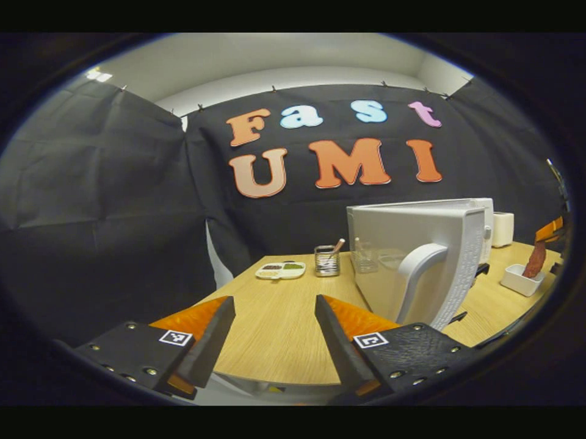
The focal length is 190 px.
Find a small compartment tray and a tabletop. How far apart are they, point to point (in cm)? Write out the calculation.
Small compartment tray: pixel (281, 269), depth ≈ 68.8 cm
Tabletop: pixel (277, 323), depth ≈ 34.7 cm
Difference in the image plane ≈ 4.5 cm
Depth difference = 68.8 − 34.7 = 34.1 cm
Distance = √(difference in the image plane² + depth difference²) = √(4.5² + 34.1²) = 34.4 cm
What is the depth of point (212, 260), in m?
1.212
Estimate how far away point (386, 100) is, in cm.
80.6
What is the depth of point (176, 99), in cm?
147.9
